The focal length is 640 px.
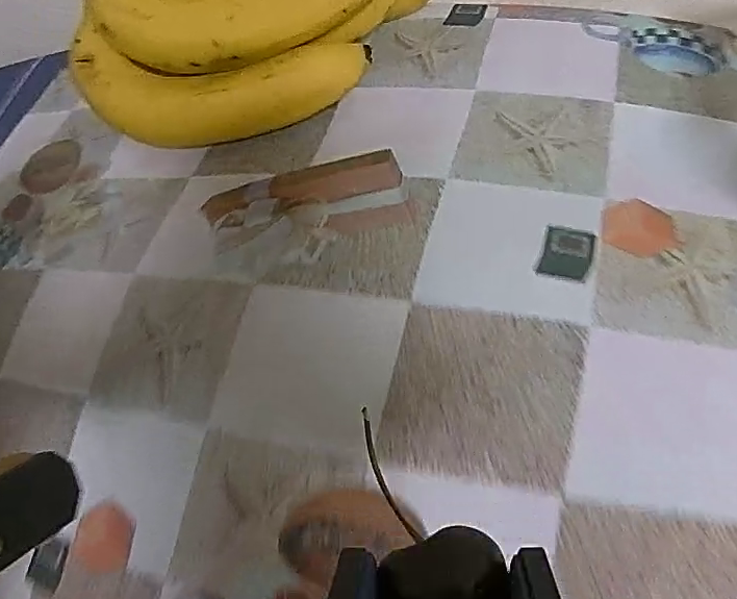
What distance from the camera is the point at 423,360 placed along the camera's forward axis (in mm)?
229

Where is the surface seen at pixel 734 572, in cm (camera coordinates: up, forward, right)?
(-8.4, 16.4, 11.6)

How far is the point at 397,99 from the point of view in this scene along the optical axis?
1.007 feet

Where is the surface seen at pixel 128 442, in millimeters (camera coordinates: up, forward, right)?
(-55, 246, -100)

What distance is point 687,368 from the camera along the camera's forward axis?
0.202m

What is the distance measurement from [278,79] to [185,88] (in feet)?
0.170

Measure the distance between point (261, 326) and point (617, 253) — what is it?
0.143 meters

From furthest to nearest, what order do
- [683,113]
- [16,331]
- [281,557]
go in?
[16,331] > [683,113] > [281,557]

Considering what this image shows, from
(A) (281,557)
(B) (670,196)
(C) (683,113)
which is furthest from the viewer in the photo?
(C) (683,113)

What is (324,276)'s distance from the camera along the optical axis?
0.259 metres

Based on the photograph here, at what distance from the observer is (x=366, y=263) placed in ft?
0.843

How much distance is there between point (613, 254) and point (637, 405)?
0.204 ft

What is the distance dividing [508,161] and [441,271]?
62 mm

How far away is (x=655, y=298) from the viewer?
8.59 inches

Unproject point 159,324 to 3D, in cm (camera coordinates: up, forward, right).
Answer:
(-0.9, 27.0, -9.2)

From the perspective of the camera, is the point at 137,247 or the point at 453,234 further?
the point at 137,247

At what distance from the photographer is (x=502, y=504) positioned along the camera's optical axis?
19.7 cm

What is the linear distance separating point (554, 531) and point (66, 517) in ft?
0.480

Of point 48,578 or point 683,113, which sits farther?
point 683,113

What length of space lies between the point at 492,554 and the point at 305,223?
0.615 feet

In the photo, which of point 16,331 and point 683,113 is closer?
point 683,113

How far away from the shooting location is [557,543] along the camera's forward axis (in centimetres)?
18.6

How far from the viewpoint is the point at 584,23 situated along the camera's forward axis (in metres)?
0.309
